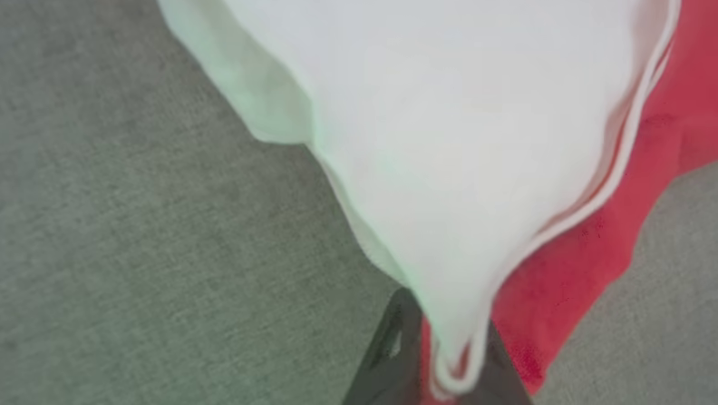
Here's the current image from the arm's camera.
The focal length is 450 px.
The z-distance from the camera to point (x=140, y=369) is 4.4 in.
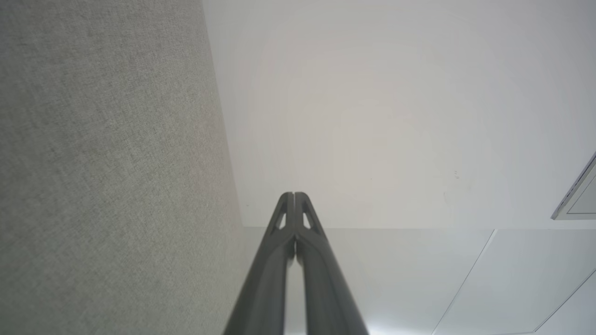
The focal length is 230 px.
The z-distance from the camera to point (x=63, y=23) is 4.7 in.
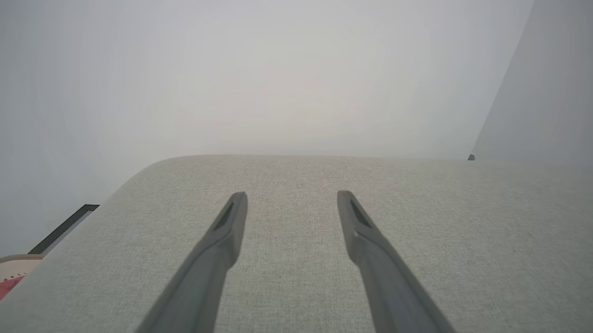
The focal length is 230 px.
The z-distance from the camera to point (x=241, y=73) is 23.6 in.
